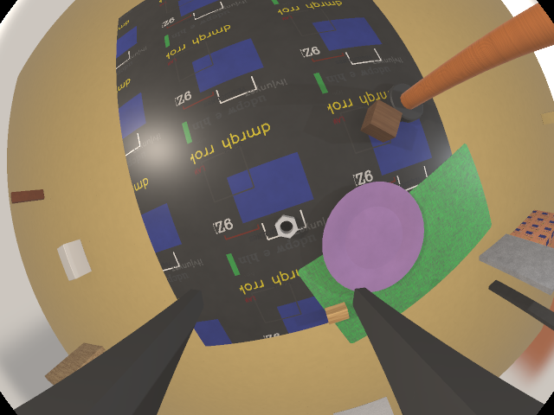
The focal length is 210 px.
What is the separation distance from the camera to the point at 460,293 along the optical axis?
1.074 m

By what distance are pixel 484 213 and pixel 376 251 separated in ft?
1.256

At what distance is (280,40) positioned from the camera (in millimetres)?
359

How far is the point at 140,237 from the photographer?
44.86 inches

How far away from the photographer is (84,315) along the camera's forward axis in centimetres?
131.0

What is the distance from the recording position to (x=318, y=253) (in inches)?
16.09

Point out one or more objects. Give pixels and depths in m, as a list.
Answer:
- plate (373,236): 0.394 m
- nut (284,233): 0.391 m
- cube (382,121): 0.319 m
- block (337,313): 0.389 m

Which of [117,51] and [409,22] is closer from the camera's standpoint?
[117,51]

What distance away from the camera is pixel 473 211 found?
376 mm

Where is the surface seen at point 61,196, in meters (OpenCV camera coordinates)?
(-2.002, -0.100, 1.164)

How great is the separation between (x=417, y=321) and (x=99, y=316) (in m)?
2.767

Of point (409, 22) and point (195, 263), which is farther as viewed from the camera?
point (409, 22)

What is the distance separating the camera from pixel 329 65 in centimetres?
36.2

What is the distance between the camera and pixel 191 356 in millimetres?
1240

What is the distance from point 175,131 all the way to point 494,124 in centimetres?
212.1

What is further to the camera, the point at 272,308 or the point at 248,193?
the point at 272,308

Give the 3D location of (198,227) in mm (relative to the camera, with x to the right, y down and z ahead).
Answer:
(-166, 43, 416)

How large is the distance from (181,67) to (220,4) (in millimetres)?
225
